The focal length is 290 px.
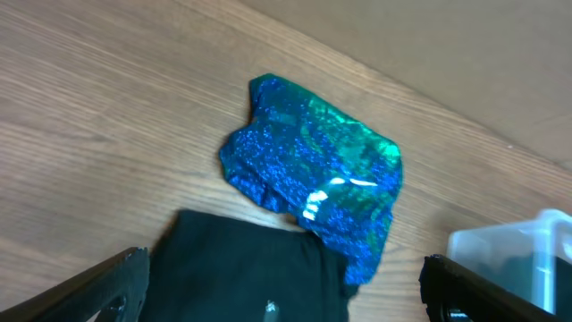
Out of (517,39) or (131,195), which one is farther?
(517,39)

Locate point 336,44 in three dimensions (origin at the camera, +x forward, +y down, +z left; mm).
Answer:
(440, -179, -74)

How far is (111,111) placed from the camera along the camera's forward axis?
1.052 feet

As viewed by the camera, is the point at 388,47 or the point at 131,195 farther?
the point at 388,47

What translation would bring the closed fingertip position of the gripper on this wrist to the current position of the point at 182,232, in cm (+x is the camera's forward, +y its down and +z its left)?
(19.5, 3.6, 10.4)

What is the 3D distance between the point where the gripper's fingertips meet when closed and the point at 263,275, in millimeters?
222

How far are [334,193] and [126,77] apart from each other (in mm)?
274

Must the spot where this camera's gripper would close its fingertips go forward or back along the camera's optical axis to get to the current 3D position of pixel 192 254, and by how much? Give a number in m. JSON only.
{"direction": "forward", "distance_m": 0.191}

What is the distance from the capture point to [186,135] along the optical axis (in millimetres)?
341

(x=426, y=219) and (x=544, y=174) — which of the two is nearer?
(x=426, y=219)

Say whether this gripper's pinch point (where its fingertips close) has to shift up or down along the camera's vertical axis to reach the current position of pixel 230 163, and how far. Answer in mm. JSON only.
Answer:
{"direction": "up", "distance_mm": 32}

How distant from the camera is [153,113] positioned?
13.18 inches

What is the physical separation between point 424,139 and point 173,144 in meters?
0.371

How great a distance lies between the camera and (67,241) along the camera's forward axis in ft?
0.916

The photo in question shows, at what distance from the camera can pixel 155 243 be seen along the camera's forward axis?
30.4cm

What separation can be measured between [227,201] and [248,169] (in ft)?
0.163

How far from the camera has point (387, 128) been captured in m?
0.442

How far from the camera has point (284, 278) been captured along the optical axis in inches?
12.03

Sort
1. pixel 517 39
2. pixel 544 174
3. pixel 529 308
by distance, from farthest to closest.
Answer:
pixel 544 174
pixel 517 39
pixel 529 308

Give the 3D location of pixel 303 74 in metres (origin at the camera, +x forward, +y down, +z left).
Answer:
(0.416, -0.125, -0.023)

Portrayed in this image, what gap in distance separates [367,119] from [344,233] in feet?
0.626

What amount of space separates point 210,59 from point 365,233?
0.289 m

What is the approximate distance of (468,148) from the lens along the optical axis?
0.489 meters

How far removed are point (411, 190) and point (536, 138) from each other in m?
0.285

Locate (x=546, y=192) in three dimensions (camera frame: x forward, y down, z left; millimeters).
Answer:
(528, 57, -477)

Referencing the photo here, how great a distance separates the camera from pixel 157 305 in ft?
0.884

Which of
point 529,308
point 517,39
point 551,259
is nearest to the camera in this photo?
point 529,308
